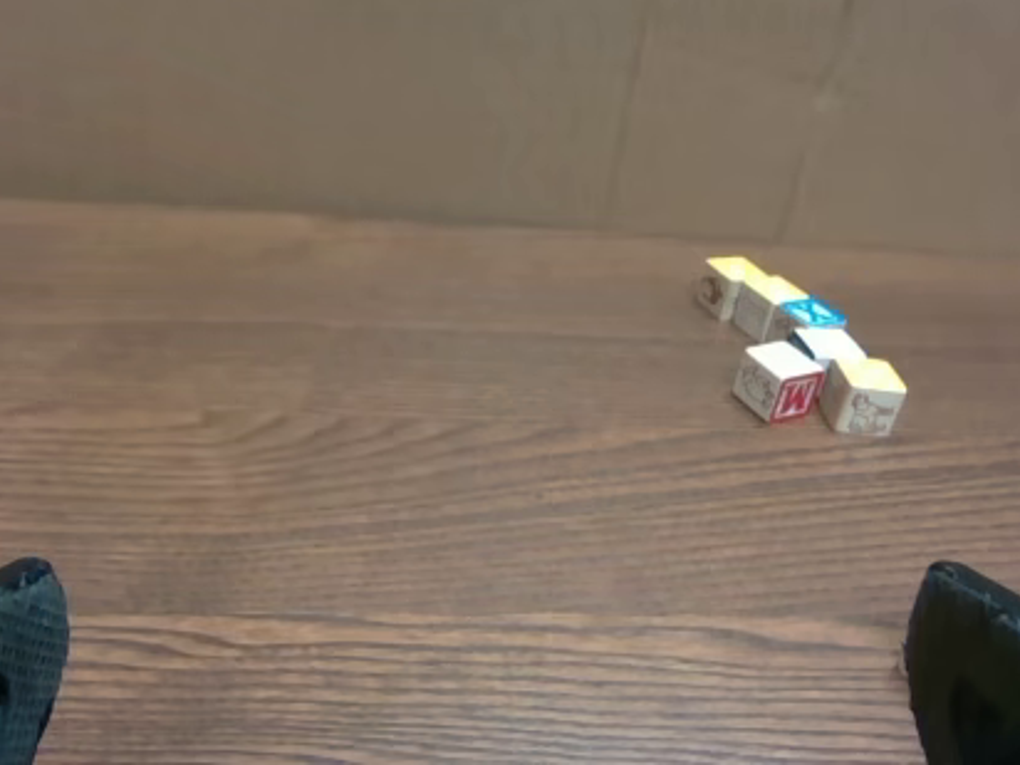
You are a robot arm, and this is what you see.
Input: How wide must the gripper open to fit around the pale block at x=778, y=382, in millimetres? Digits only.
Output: 41
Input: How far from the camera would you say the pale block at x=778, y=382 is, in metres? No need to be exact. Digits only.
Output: 0.42
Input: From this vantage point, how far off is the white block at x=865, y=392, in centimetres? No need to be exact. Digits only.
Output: 41
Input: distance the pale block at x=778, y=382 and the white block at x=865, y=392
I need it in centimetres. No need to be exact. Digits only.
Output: 4
